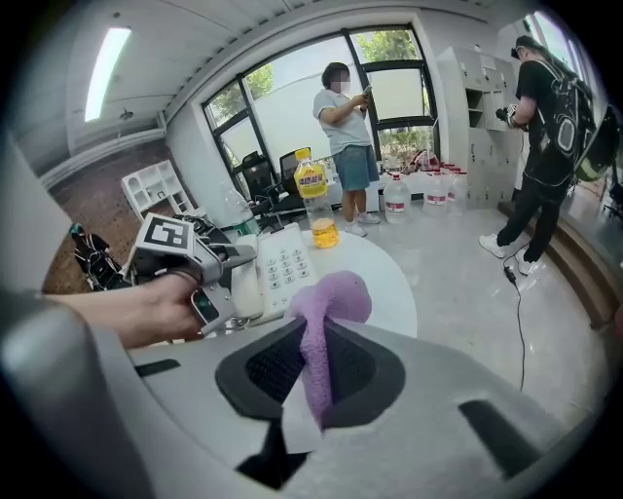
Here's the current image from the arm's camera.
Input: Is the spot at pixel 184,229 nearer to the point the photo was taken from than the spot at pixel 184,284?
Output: No.
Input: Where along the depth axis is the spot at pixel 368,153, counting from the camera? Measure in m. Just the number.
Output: 1.10
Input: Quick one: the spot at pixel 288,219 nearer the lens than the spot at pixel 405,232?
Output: No.
